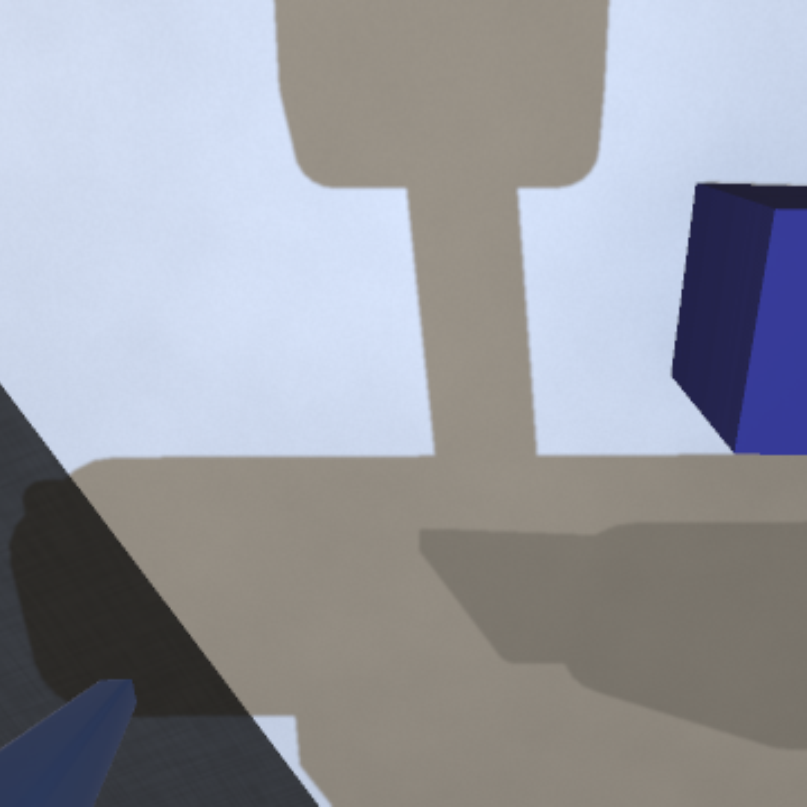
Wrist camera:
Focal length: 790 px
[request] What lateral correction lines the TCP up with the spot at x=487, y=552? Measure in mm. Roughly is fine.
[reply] left: 6
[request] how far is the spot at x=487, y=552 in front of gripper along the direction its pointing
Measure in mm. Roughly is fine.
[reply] 60
